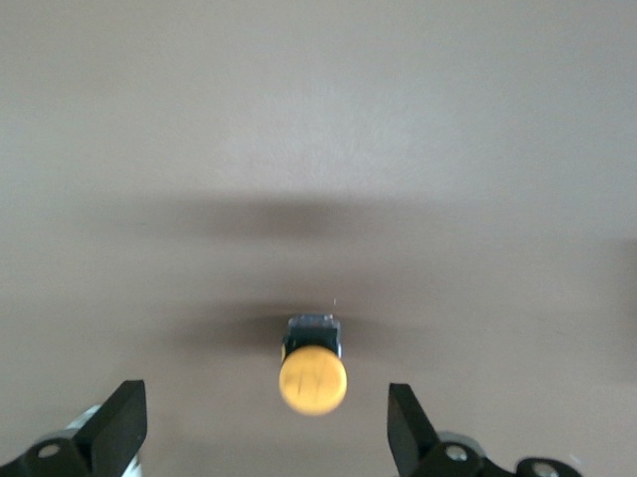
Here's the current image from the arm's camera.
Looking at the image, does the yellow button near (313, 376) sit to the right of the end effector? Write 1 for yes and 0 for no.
1
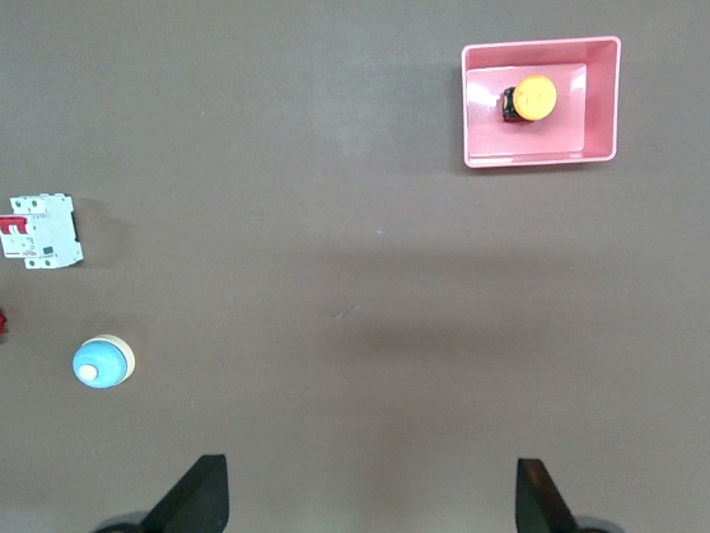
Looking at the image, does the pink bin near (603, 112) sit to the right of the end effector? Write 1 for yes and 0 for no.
1
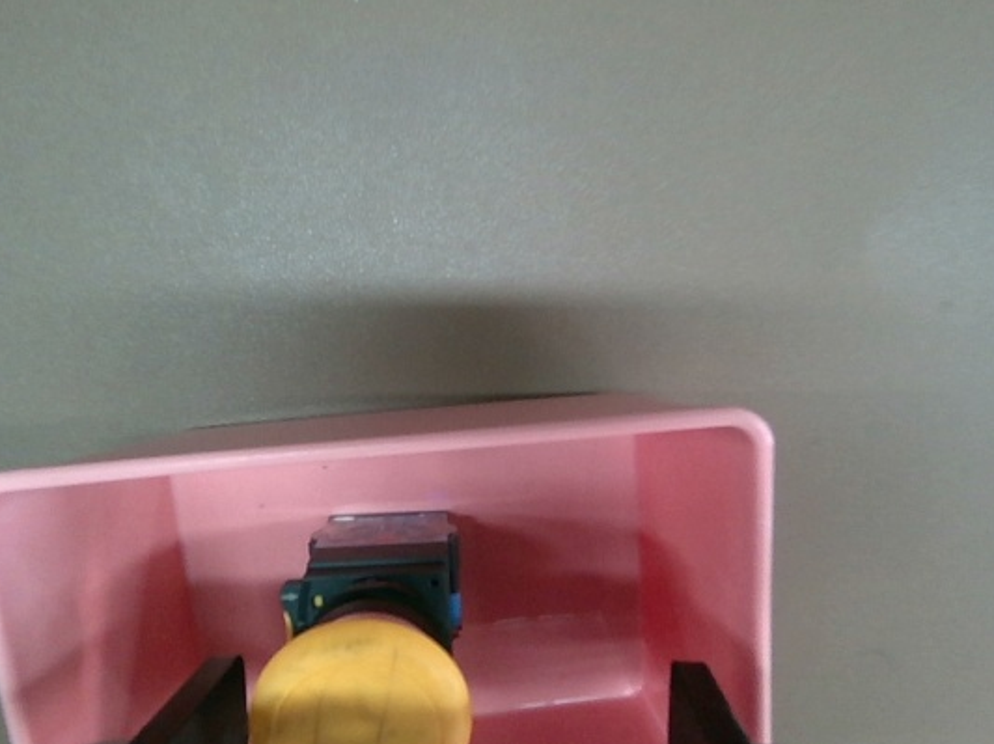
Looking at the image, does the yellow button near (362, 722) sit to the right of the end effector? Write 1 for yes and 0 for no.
0
